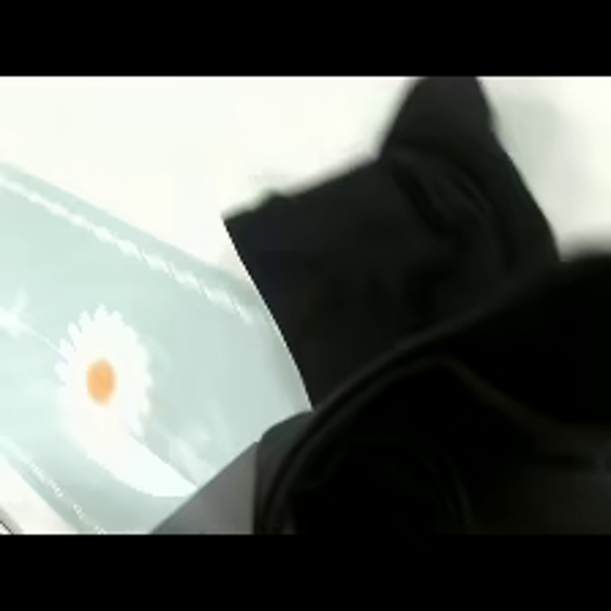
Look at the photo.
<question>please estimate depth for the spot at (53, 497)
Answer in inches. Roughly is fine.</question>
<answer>24 inches</answer>
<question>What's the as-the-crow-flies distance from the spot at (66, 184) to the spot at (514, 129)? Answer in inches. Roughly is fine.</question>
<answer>16 inches</answer>
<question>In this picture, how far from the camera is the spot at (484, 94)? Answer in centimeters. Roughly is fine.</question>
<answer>35 centimeters</answer>
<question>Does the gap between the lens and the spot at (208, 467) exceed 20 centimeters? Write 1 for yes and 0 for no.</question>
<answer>1</answer>
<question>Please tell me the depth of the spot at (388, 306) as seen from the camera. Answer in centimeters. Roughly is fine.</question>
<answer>38 centimeters</answer>
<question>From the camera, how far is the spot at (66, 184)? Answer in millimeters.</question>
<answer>583 millimeters</answer>
